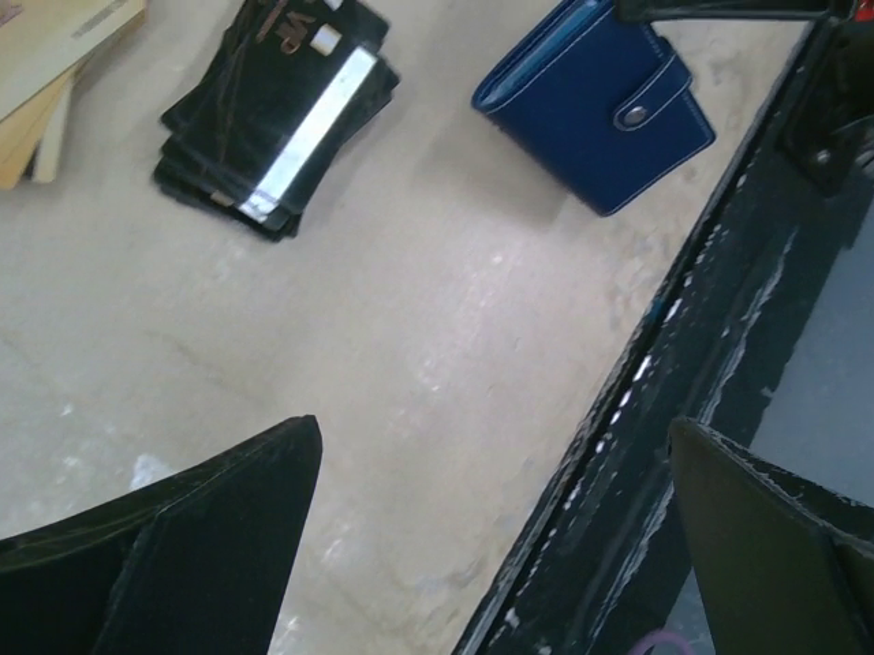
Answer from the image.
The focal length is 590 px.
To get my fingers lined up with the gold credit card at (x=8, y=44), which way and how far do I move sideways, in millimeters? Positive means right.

-177

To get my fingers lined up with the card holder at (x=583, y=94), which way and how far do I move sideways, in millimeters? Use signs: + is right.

+35

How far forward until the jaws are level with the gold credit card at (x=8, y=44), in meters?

0.138

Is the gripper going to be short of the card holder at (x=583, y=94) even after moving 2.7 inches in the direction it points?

yes

